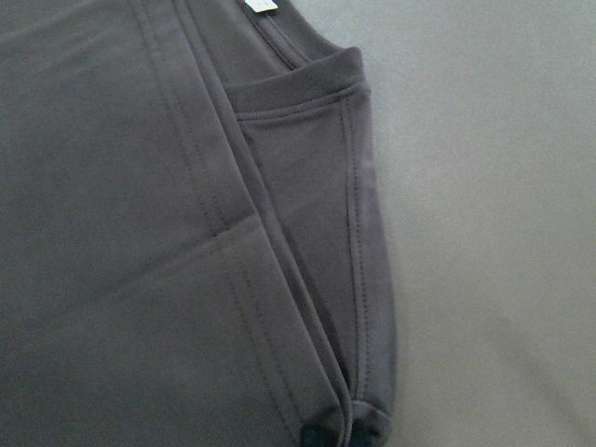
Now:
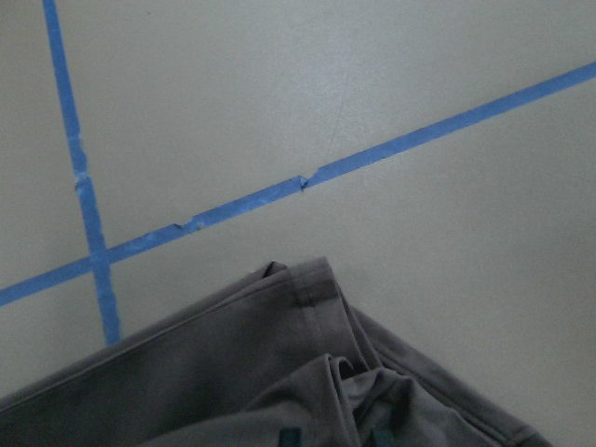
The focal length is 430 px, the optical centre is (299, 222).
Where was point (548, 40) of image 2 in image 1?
out of view
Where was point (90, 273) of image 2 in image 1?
out of view
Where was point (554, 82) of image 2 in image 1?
out of view
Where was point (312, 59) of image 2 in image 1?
out of view
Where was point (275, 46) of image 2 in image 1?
out of view
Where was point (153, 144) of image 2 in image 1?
out of view
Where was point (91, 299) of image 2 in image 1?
out of view
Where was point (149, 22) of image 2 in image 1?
out of view
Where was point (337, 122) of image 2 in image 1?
out of view
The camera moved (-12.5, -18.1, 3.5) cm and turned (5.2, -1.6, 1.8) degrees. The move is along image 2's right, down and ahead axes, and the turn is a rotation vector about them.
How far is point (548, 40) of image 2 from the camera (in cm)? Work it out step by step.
Same point in image 1: out of view, so can't triangulate
Depth ≈ 28.1 cm
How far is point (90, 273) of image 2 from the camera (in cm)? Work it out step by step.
Same point in image 1: out of view, so can't triangulate
Depth ≈ 24.8 cm
